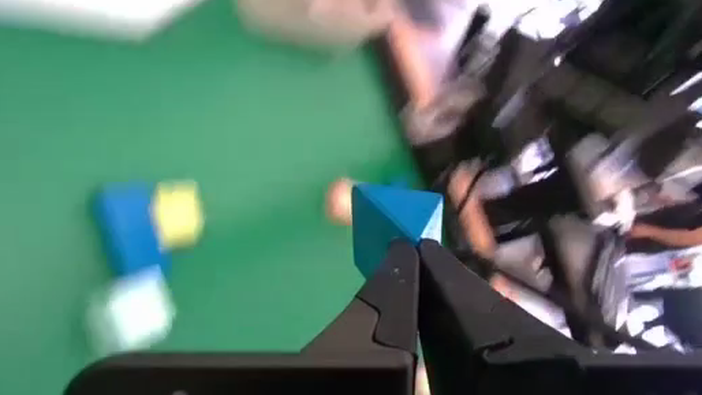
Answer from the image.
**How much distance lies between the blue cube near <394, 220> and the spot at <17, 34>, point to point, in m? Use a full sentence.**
A straight line from the blue cube near <394, 220> to the spot at <17, 34> would be 0.287 m long.

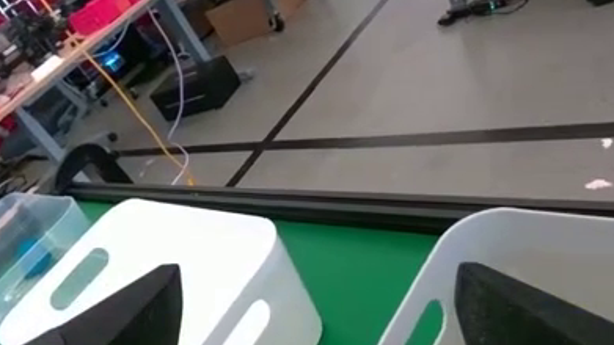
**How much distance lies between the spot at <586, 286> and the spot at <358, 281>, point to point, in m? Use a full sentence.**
A straight line from the spot at <586, 286> to the spot at <358, 281> would be 0.147 m long.

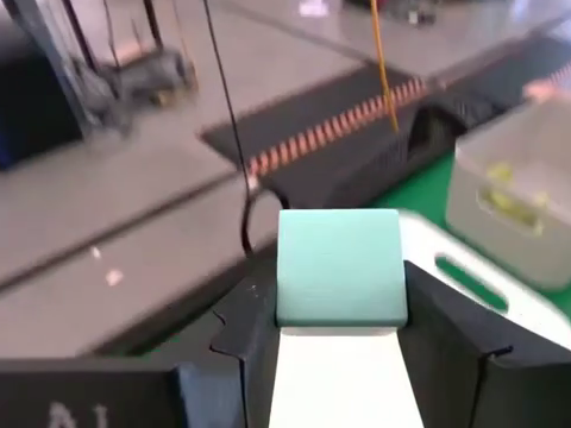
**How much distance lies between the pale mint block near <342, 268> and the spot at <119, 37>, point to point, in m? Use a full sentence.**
A straight line from the pale mint block near <342, 268> to the spot at <119, 37> would be 3.240 m long.

